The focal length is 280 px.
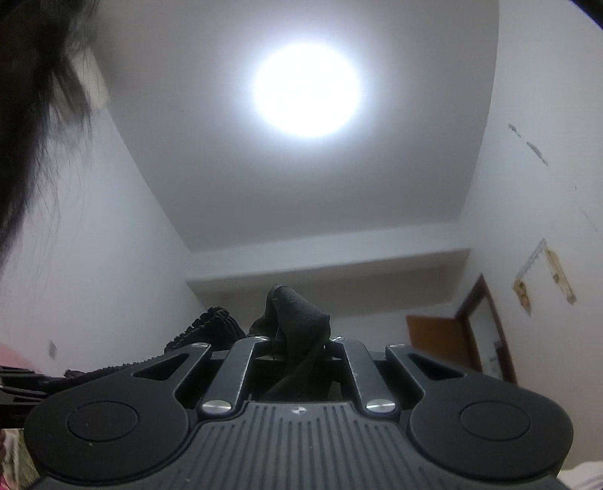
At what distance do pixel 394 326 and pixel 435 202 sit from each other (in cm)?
129.9

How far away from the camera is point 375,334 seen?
8.766 ft

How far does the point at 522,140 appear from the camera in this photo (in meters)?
1.176

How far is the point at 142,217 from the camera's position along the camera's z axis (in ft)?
5.989

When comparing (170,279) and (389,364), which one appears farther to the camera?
(170,279)

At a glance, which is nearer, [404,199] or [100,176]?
[100,176]

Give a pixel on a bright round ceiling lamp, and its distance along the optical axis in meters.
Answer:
[305,94], 1.441 meters

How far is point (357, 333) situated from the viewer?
272.0cm

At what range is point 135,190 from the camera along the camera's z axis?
5.721 ft

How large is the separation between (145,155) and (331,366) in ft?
6.856

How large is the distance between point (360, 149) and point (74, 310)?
6.528 ft

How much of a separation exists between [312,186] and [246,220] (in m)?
0.636

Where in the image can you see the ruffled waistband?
(211, 328)

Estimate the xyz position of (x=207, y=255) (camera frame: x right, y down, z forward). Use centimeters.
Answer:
(-86.6, -2.2, 255.9)

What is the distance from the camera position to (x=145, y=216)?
1.870m

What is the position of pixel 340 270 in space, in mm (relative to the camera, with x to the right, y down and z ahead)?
(348, 103, 2411)

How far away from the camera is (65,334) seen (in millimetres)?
1000

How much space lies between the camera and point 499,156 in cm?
147.6

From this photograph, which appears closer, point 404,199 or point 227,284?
point 404,199
